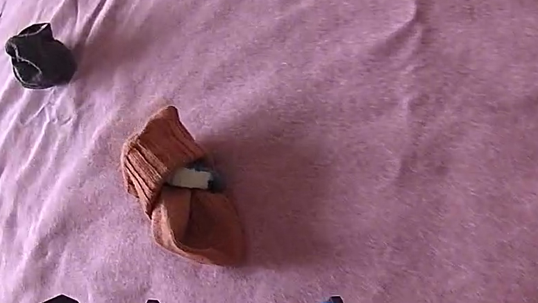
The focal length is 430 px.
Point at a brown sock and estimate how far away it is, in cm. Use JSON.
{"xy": [198, 226], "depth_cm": 21.8}
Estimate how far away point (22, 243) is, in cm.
34.2
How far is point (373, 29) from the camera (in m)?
0.201
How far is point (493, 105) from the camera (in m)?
0.165
